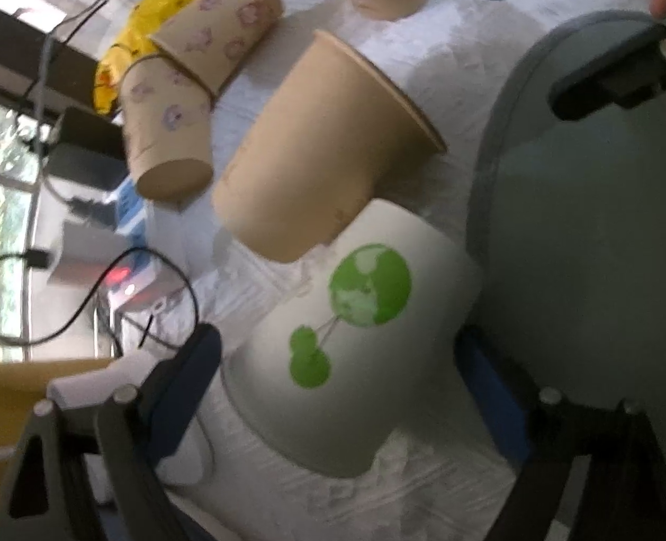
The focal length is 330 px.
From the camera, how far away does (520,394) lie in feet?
0.234

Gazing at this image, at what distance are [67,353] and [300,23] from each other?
374 millimetres

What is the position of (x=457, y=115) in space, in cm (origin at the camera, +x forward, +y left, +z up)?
(13.8, -6.2, 7.5)

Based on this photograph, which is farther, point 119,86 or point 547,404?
point 119,86

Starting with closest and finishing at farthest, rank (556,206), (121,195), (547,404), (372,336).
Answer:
(547,404)
(372,336)
(556,206)
(121,195)

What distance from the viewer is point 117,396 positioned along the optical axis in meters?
0.070

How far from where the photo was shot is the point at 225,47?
0.538 ft

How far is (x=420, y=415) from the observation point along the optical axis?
0.134 metres

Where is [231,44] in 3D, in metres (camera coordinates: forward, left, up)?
(0.166, 0.067, 0.145)

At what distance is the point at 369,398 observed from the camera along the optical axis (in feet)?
0.294

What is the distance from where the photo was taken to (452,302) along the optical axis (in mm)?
96

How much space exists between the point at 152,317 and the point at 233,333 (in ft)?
0.252

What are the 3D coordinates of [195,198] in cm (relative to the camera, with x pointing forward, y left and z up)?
(20.3, 9.4, 4.8)

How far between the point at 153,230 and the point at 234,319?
79 millimetres

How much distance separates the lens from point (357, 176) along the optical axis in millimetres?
105

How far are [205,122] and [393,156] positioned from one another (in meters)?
0.134

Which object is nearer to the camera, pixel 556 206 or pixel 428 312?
pixel 428 312

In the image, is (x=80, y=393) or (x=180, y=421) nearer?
(x=180, y=421)

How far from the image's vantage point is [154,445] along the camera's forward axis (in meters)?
0.067

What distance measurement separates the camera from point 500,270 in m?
0.125

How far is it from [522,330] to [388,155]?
0.091 m

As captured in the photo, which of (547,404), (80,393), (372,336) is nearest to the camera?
(547,404)

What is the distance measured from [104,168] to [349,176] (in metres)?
0.192
